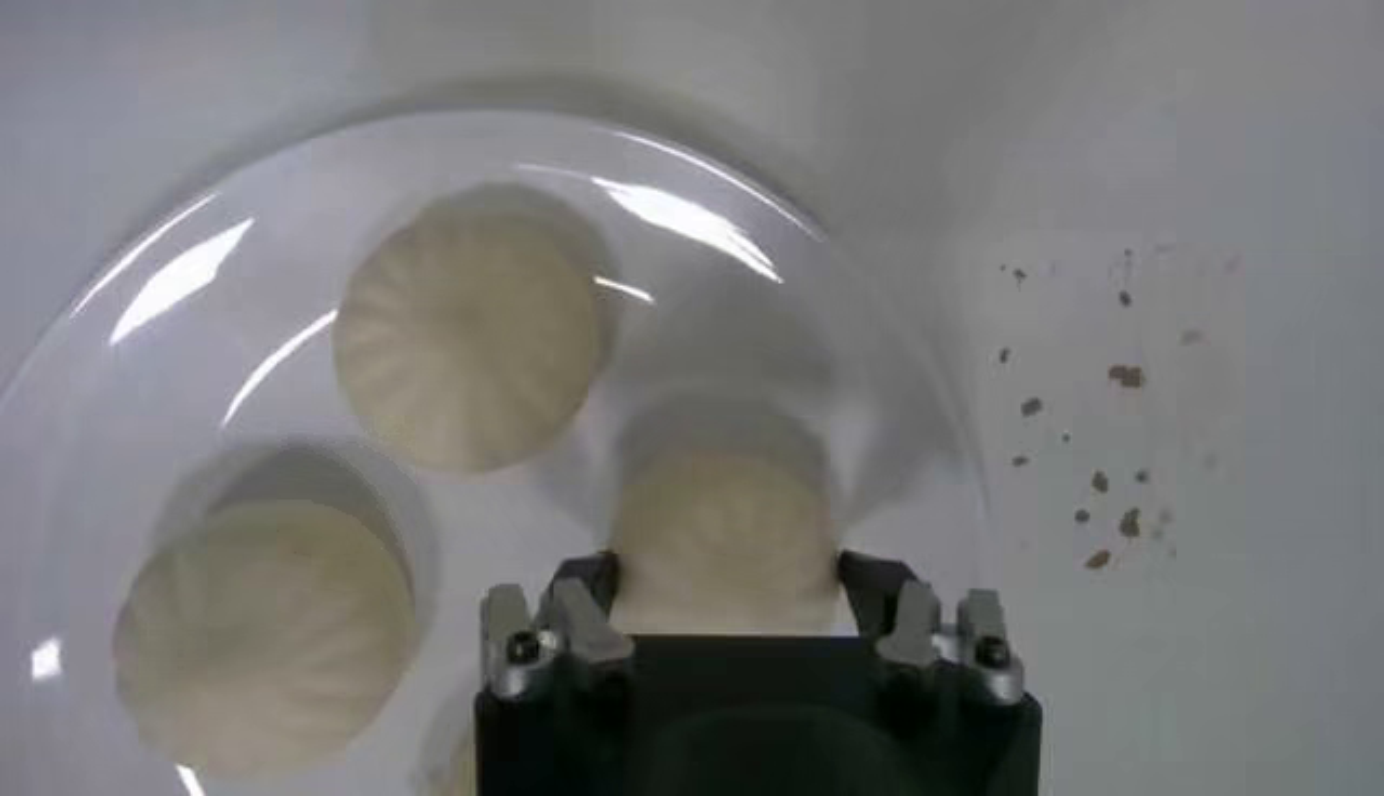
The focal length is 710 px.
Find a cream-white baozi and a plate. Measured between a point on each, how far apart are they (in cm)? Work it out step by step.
Cream-white baozi: at (267, 615), depth ≈ 19.8 cm
Plate: at (176, 414), depth ≈ 21.2 cm
Offset in the image plane ≈ 6.7 cm
Depth offset = 21.2 − 19.8 = 1.4 cm
Total distance = √(offset in the image plane² + depth offset²) = √(6.7² + 1.4²) = 6.8 cm
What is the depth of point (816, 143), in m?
0.25
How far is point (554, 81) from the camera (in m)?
0.24
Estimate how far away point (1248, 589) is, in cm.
26.9
